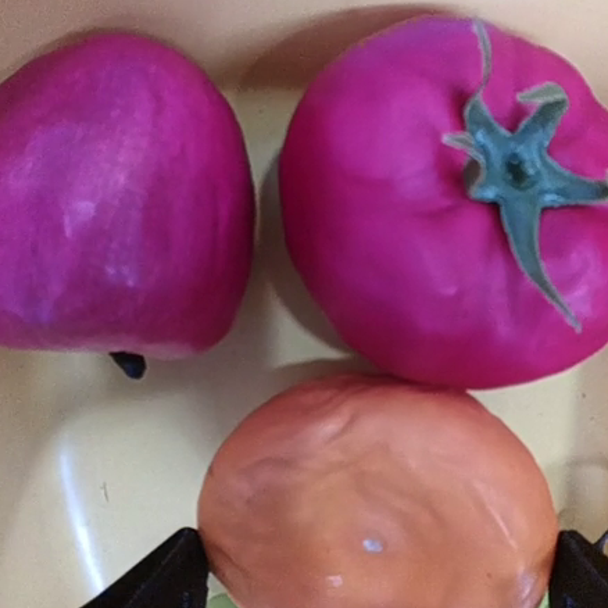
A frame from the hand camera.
Looking at this image, which object is farther from the gripper's fingertips: the pink toy tomato @ (458,206) or the smooth orange toy fruit @ (382,507)?
(a) the smooth orange toy fruit
(b) the pink toy tomato
b
quick one: does the rounded magenta toy fruit @ (90,199) move right or left to get to the pink toy tomato @ (458,206)?
(a) left
(b) right
b
Image question: is the rounded magenta toy fruit @ (90,199) up or down from the smooth orange toy fruit @ (382,507)?
(a) up
(b) down
a
